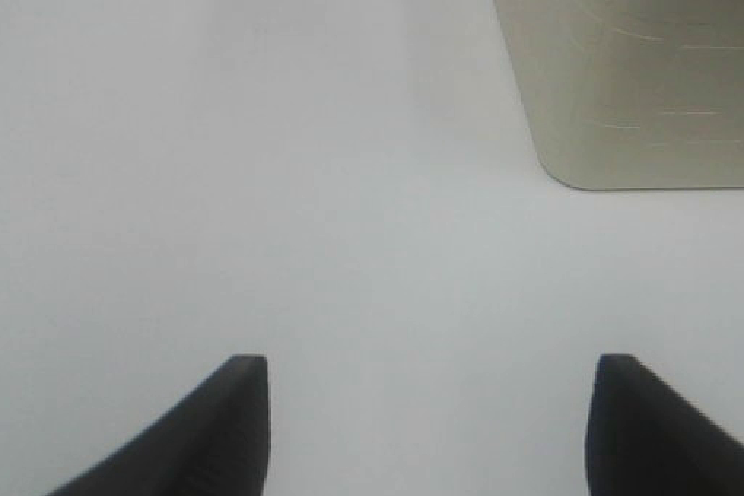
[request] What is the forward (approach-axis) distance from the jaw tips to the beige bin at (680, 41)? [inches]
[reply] 11.2 in
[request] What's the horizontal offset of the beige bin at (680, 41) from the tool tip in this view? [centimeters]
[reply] right: 13.5 cm
